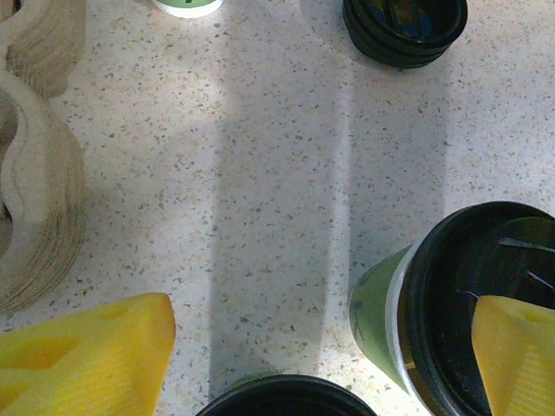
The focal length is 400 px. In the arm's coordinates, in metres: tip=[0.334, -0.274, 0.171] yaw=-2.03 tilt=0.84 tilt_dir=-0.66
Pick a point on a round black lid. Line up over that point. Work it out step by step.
Round black lid: pixel (277, 395)
Where the gripper would land: (264, 315)
Gap right in the image ≈ -0.004 m
Gap up in the image ≈ -0.024 m
Image right, in the arm's axes = (cos(yaw), sin(yaw)) = (cos(-2.03), sin(-2.03)) = (-0.443, -0.896)
Image up, in the arm's axes = (-sin(yaw), cos(yaw)) = (0.896, -0.443)
Move = gap right × image right + gap up × image up = -0.004 × (-0.443, -0.896) + (-0.024) × (0.896, -0.443) = (-0.020, 0.014) m
New position = tip + move = (0.334, -0.274) + (-0.020, 0.014) = (0.314, -0.260) m
Length of the move = √((-0.020)² + 0.014²) = 0.024 m
Lined up before moving (within 0.02 m)? 0.024 ≥ 0.02, so no
